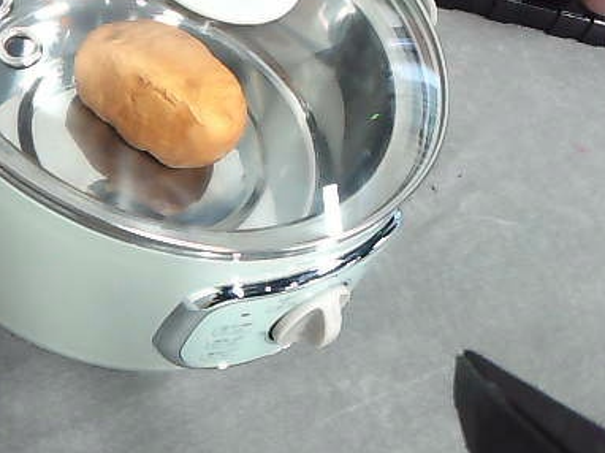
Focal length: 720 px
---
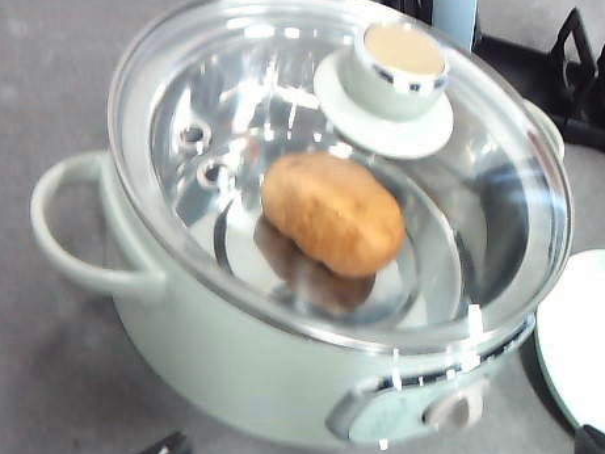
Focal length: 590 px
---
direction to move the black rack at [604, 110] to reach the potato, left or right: left
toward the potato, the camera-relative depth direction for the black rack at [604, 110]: closer
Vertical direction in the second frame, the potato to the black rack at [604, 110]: up.
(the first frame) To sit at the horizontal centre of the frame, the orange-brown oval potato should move right.
